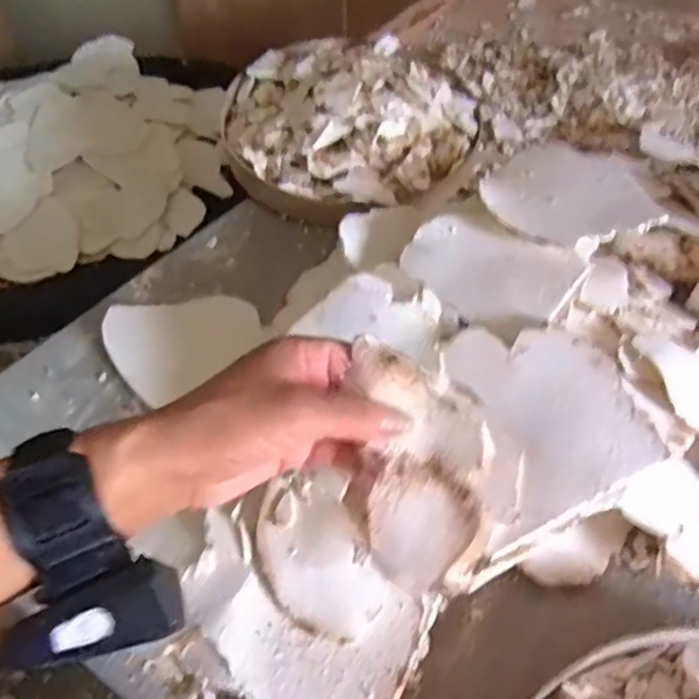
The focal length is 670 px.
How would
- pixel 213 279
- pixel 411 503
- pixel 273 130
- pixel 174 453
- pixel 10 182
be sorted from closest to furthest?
pixel 174 453
pixel 411 503
pixel 213 279
pixel 273 130
pixel 10 182

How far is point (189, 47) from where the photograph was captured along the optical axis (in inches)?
66.38

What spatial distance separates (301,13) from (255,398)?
1.48 metres

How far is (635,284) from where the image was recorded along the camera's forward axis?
593mm

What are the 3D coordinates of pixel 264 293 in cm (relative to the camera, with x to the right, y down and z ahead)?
(-8.2, -5.5, 65.3)

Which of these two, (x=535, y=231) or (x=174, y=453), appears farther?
(x=535, y=231)

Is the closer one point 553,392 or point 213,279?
point 553,392

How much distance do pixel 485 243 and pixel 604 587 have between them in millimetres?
280

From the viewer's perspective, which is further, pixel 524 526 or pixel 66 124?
pixel 66 124

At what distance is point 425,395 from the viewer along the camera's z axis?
32.0 centimetres

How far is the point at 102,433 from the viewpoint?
0.939ft

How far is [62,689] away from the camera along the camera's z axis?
936 mm

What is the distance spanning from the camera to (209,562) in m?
0.43

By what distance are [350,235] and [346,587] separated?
0.31 metres

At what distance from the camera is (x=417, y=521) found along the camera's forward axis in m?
0.32

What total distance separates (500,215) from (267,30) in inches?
49.03

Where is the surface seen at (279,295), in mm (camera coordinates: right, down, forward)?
(-68, -53, 656)

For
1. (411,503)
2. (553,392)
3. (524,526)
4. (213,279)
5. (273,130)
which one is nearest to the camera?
(411,503)

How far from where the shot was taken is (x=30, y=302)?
109.0 cm

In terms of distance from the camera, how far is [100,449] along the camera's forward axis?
0.28 meters

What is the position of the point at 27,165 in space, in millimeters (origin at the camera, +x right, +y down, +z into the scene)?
(-519, -296, 1083)

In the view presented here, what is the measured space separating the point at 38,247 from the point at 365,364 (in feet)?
3.06

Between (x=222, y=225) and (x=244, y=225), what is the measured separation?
0.079 feet
